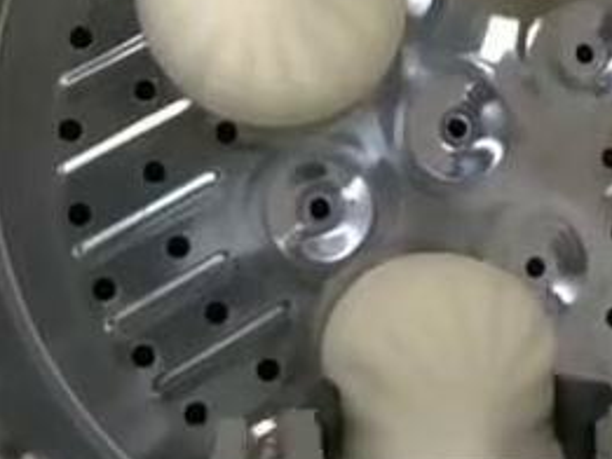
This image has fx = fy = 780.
depth reading for the spot at pixel (191, 233): 24.1 centimeters
Distance (the spot at pixel (17, 19), the spot at pixel (310, 214)): 10.3 centimeters
the spot at pixel (254, 71) compared to the spot at pixel (334, 200), nearer: the spot at pixel (254, 71)
the spot at pixel (130, 298) depth: 23.9 centimeters
